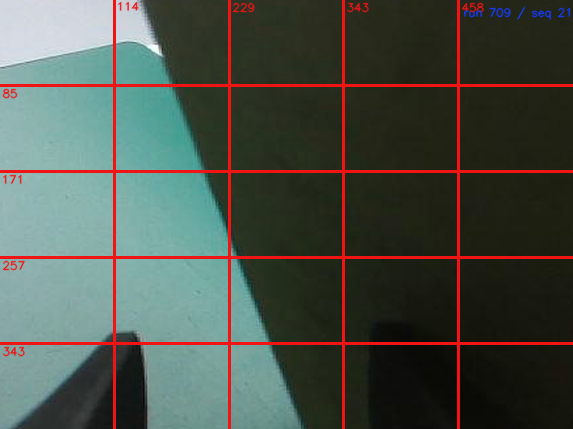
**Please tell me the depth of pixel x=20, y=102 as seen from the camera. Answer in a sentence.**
It's about 29.0 in away.

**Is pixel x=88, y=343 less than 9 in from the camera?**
Nope

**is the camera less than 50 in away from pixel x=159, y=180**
Yep

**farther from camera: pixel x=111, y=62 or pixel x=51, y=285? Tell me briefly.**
Probably pixel x=111, y=62.

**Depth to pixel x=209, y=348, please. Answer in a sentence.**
I'd estimate 21.8 in.

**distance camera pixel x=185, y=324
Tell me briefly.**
Close to 22.9 in.

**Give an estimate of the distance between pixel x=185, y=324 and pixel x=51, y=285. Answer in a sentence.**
I'd say 4.8 in.

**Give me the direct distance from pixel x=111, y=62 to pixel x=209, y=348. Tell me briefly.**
Somewhere around 19.8 in.

